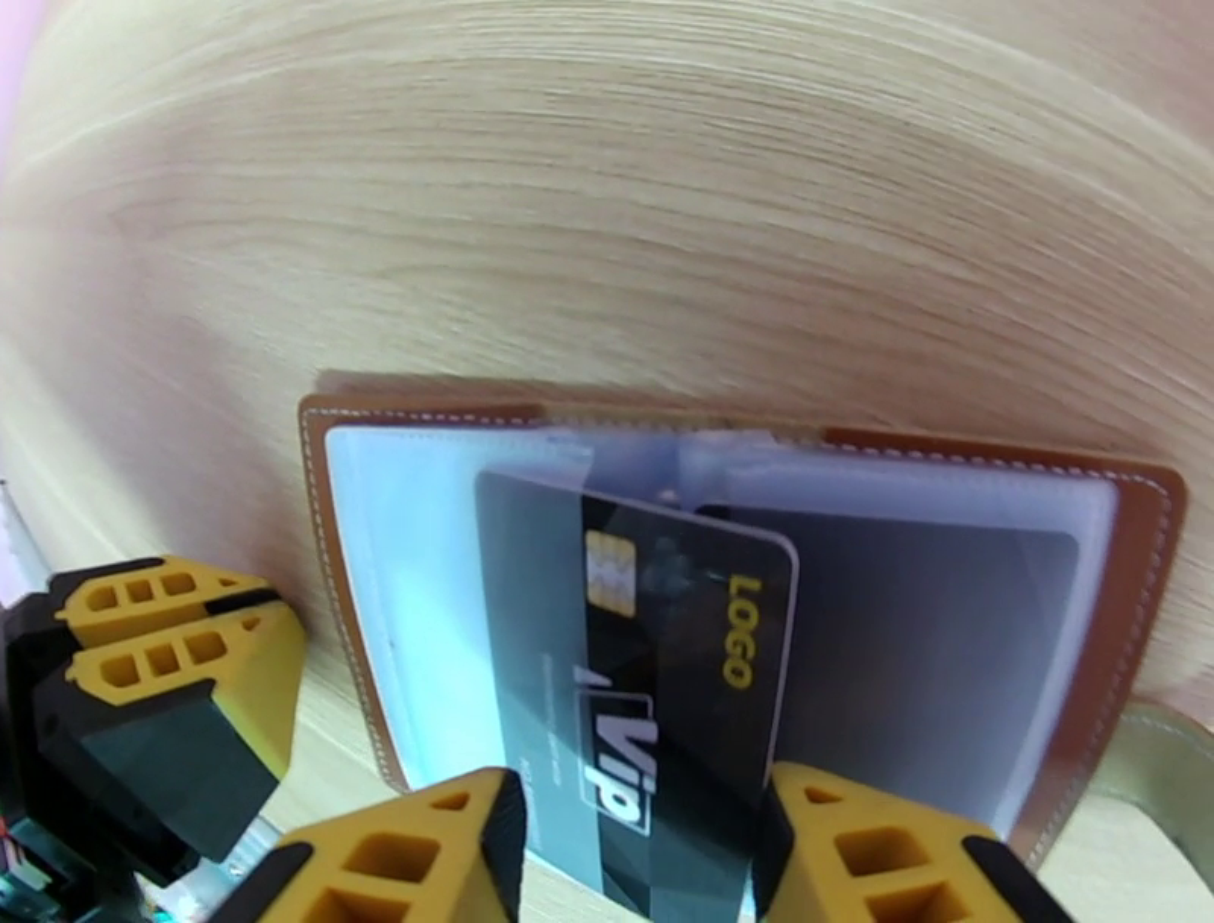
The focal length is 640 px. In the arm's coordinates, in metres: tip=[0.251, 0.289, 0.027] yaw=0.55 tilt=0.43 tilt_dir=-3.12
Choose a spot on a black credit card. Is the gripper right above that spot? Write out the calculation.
Black credit card: pixel (653, 683)
Going straight down, the gripper lands at: (647, 783)
Error right in the image ≈ 0.000 m
Error up in the image ≈ 0.020 m
Image right, in the arm's axes = (cos(yaw), sin(yaw)) = (cos(0.55), sin(0.55)) = (0.853, 0.523)
Image up, in the arm's axes = (-sin(yaw), cos(yaw)) = (-0.523, 0.853)
Move = error right · image right + error up · image up = 0.000 · (0.853, 0.523) + 0.020 · (-0.523, 0.853) = (-0.010, 0.017) m
Target = tip + move = (0.251, 0.289) + (-0.010, 0.017) = (0.241, 0.306) m
Distance to move = √((-0.010)² + 0.017²) = 0.01972 m
Lined up (within 0.02 m)? 0.01972 < 0.02, so yes
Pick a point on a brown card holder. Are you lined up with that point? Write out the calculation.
Brown card holder: pixel (1138, 607)
Going straight down, the gripper lands at: (647, 783)
Error right in the image ≈ 0.077 m
Error up in the image ≈ 0.032 m
Image right, in the arm's axes = (cos(yaw), sin(yaw)) = (cos(0.55), sin(0.55)) = (0.853, 0.523)
Image up, in the arm's axes = (-sin(yaw), cos(yaw)) = (-0.523, 0.853)
Move = error right · image right + error up · image up = 0.077 · (0.853, 0.523) + 0.032 · (-0.523, 0.853) = (0.049, 0.068) m
Target = tip + move = (0.251, 0.289) + (0.049, 0.068) = (0.300, 0.357) m
Distance to move = √(0.049² + 0.068²) = 0.084 m
Lined up (within 0.02 m)? 0.084 ≥ 0.02, so no
